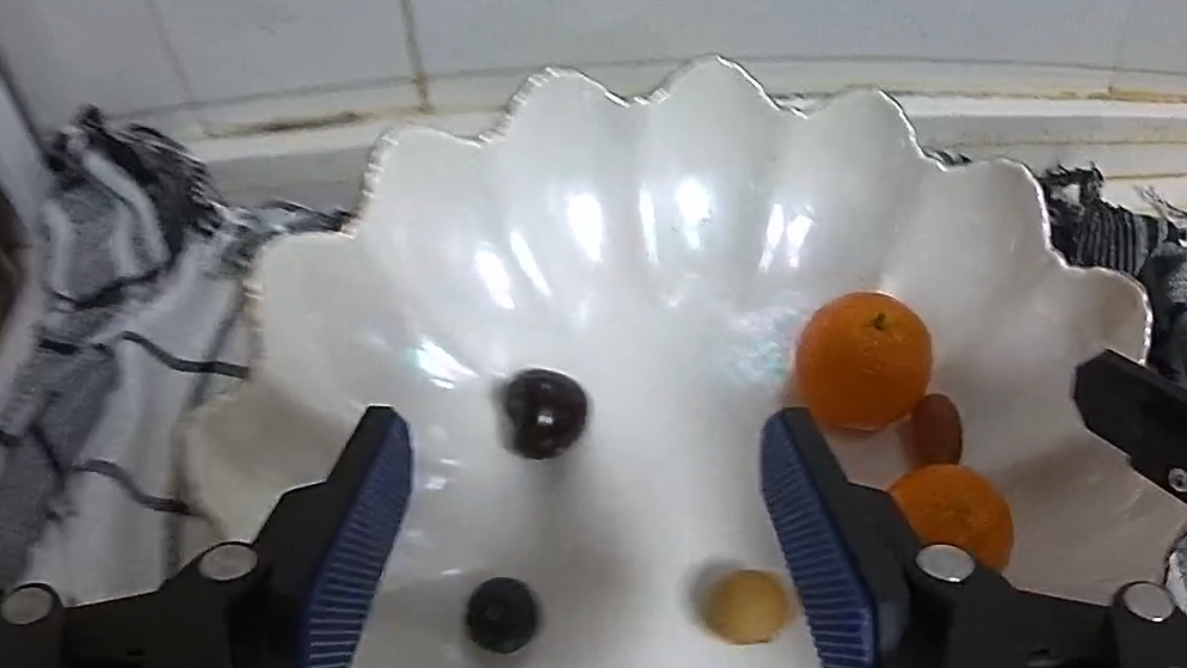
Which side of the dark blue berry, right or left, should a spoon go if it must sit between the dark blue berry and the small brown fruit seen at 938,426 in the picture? right
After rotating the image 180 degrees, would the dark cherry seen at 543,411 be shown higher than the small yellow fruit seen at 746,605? no
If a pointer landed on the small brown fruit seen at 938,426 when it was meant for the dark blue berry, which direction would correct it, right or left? left
